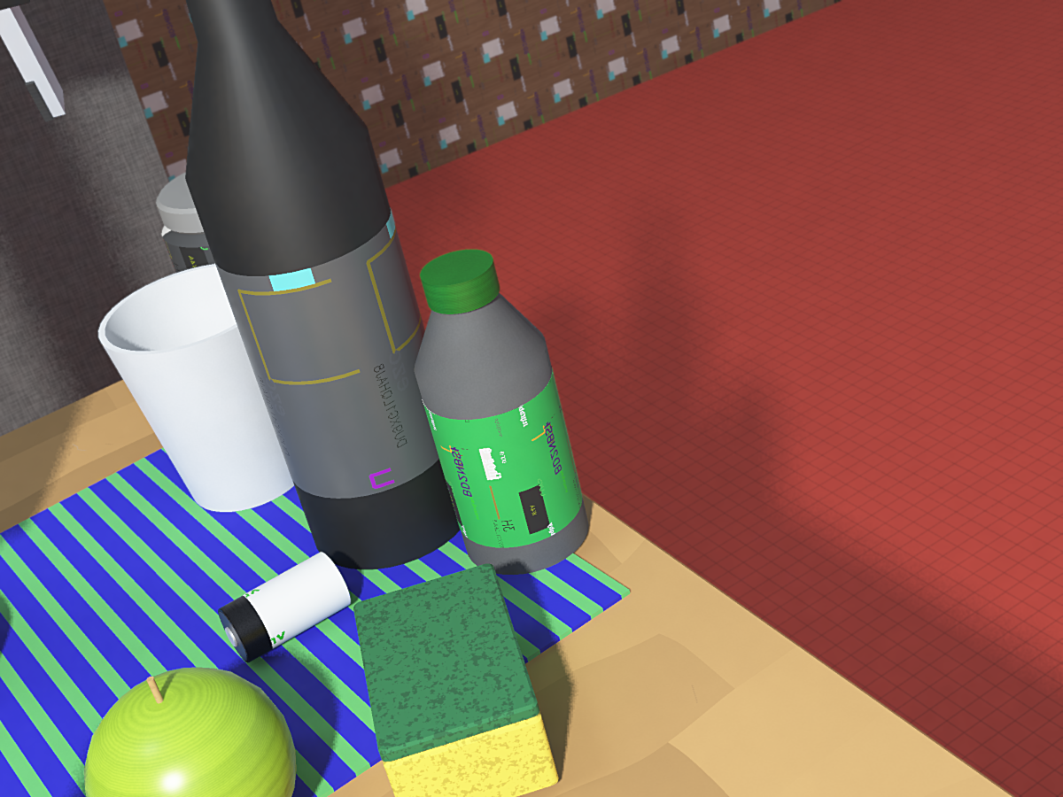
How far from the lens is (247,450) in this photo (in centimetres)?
72.1

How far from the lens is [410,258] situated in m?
3.117

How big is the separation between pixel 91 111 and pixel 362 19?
2.276 metres

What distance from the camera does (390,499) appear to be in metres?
0.658

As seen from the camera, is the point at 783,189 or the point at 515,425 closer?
the point at 515,425

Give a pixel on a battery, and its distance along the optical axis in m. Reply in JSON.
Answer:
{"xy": [284, 607], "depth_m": 0.633}

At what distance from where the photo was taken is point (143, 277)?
1.157 m

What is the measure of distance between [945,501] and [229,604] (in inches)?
63.43

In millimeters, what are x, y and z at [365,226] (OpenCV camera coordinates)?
(-66, -69, 607)

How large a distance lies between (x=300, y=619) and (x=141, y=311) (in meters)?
0.197

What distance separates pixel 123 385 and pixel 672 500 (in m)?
1.415

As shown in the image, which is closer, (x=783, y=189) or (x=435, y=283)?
(x=435, y=283)

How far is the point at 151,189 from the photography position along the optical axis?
3.726 ft

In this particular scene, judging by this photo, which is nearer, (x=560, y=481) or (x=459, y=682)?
(x=459, y=682)

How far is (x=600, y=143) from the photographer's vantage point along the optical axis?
3423 millimetres

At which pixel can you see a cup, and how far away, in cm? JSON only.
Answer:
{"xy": [197, 389], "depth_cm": 69.4}

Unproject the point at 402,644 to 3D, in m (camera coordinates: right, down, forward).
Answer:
(-0.048, 0.091, 0.565)

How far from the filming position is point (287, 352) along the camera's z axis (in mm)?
620

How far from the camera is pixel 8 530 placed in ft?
2.531
